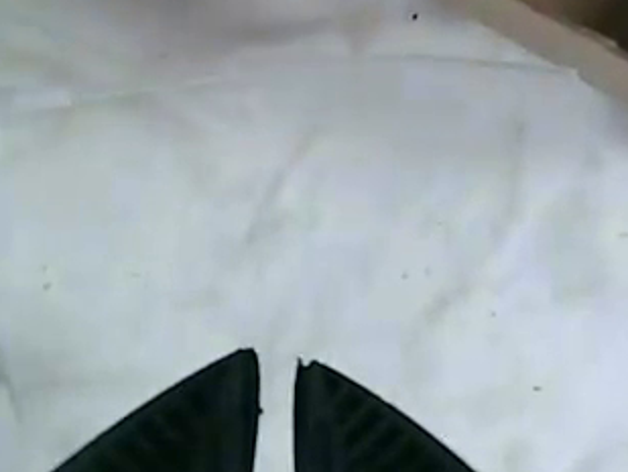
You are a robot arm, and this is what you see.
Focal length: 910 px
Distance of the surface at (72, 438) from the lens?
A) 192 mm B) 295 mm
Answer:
A) 192 mm
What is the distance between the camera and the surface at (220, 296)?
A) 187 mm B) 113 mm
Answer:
A) 187 mm
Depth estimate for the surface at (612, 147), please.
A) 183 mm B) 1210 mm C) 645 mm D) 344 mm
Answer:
A) 183 mm
